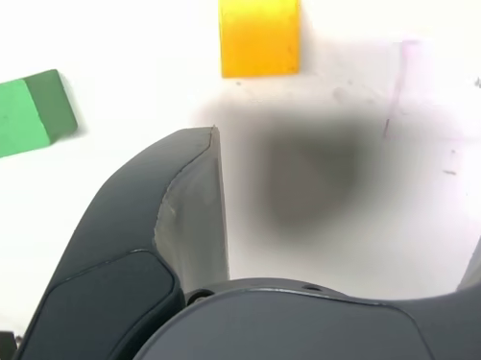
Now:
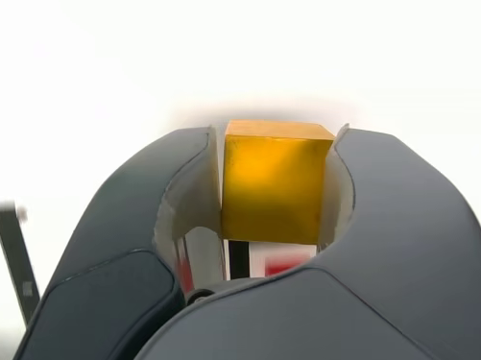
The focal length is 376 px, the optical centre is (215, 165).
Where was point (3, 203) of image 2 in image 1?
[3, 329]
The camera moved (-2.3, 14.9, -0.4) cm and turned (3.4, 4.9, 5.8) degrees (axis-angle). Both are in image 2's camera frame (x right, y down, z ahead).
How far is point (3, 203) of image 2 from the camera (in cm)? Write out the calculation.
Match in image 1: (3, 329)
Lens distortion: small
Corrected for the turn = (3, 329) rotated by (-3.4, -4.9, -5.8) degrees = (-28, 390)
Parallax in y = 390 − 203 = 187 px
Pixels from centre = 390 − 165 = 225 px
Depth = (focal length × move down − pixels from centre × move ahead) / parallax = (376 × 14.9 − 225 × (-0.4)) / 187 = (5602.4 − (-90)) / 187 = 5692.4 / 187 = 30.4 cm
